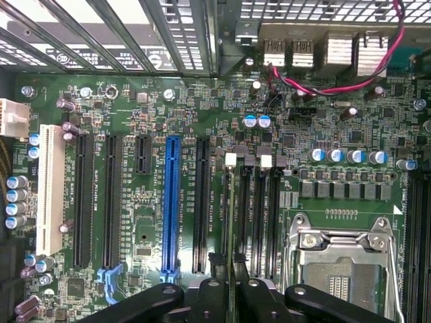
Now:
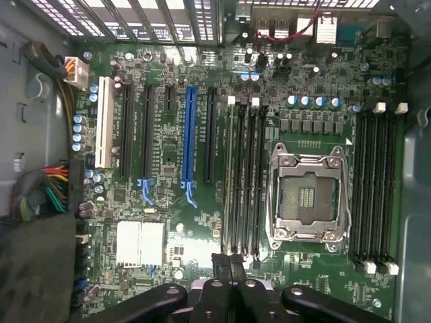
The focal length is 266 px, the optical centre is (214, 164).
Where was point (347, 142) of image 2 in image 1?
[396, 212]
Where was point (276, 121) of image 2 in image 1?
[294, 182]
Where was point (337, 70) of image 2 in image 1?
[380, 109]
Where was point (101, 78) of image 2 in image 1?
[43, 126]
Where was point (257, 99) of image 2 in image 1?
[269, 157]
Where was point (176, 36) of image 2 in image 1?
[150, 64]
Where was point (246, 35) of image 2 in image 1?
[251, 62]
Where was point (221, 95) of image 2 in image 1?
[217, 146]
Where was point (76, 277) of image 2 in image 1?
out of view
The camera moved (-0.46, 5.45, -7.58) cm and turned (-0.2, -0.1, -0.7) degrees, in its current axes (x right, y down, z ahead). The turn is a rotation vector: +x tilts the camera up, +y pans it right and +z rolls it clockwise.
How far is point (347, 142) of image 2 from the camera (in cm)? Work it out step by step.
In image 1: (396, 212)
Lens distortion: small
With the camera's turn undone = (396, 212) rotated by (0.2, 0.1, 0.7) degrees = (396, 213)
Disparity in y = 213 - 142 = 71 px
Pixels from centre = 213 - 164 = 49 px
Depth = (focal length * move down - pixels from centre * move ahead) / disparity = (266 * 5.45 - 49 * (-7.58)) / 71 = (1449.7 - (-371.42)) / 71 = 1821.12 / 71 = 25.6 cm
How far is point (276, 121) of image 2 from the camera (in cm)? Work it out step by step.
In image 1: (294, 182)
Lens distortion: small
With the camera's turn undone = (294, 182) rotated by (0.2, 0.1, 0.7) degrees = (294, 182)
Disparity in y = 182 - 121 = 61 px
Pixels from centre = 182 - 164 = 18 px
Depth = (focal length * move down - pixels from centre * move ahead) / disparity = (266 * 5.45 - 18 * (-7.58)) / 61 = (1449.7 - (-136.44)) / 61 = 1586.14 / 61 = 26.0 cm
